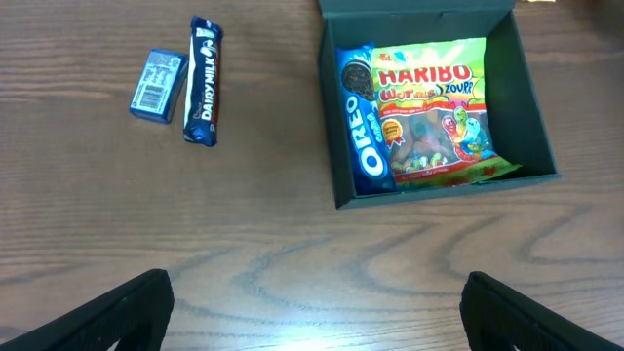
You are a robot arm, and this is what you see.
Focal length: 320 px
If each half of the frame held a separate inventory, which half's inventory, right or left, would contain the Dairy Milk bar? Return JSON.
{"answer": "left"}
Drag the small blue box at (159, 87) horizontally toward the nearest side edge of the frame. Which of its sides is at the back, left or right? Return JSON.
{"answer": "right"}
